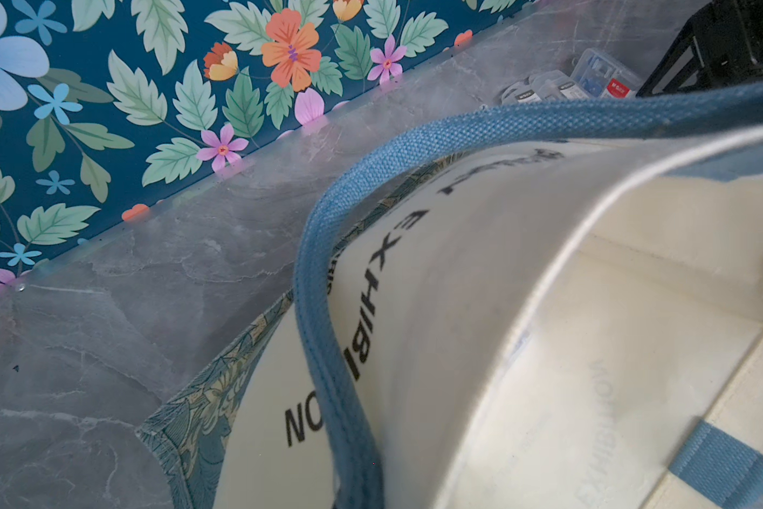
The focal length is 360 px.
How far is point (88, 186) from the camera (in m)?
0.402
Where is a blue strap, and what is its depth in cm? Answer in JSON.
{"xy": [731, 474], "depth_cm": 21.9}
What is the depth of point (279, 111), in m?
0.460
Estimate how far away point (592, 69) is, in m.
0.479
